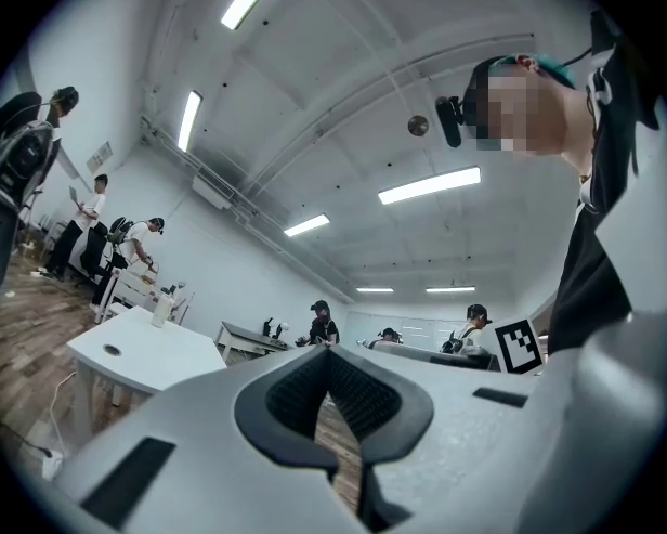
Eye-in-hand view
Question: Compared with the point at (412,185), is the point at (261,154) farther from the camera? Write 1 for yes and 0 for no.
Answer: 1

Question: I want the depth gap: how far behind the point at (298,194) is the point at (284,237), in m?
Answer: By about 1.19 m.

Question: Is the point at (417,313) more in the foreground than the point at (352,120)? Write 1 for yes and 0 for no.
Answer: 0

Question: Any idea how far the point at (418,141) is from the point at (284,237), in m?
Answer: They're about 3.94 m apart.

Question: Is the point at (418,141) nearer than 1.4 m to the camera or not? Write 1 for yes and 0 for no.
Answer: 0

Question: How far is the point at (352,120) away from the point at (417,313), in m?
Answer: It comes to 5.33 m.

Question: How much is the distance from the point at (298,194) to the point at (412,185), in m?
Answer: Roughly 2.50 m.

